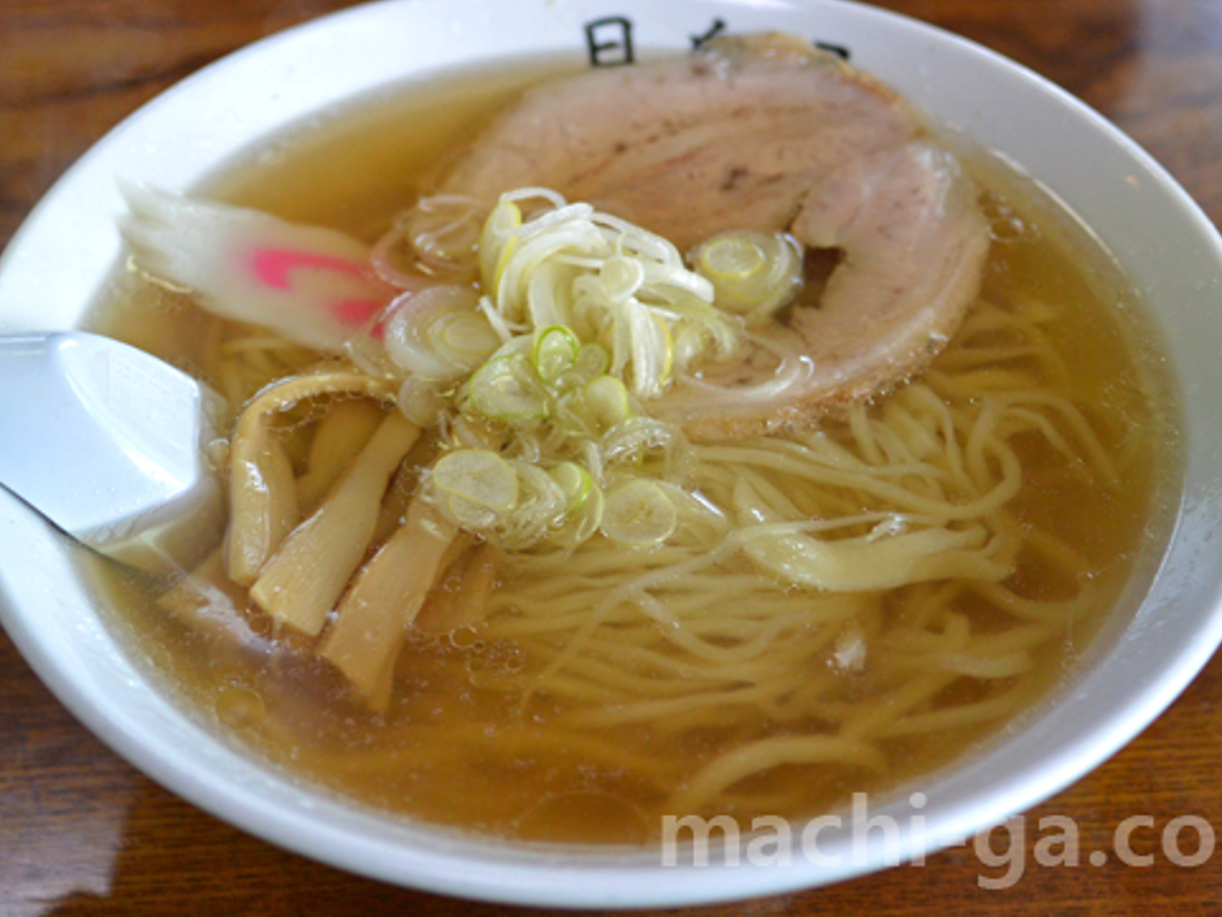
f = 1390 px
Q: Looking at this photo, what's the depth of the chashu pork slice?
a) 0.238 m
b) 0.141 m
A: a) 0.238 m
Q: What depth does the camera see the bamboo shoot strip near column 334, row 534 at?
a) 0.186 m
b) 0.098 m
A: a) 0.186 m
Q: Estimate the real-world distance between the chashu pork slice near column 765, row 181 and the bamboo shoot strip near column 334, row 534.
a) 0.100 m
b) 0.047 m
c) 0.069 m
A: a) 0.100 m
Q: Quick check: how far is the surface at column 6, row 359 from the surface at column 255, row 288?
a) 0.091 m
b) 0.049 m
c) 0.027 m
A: b) 0.049 m
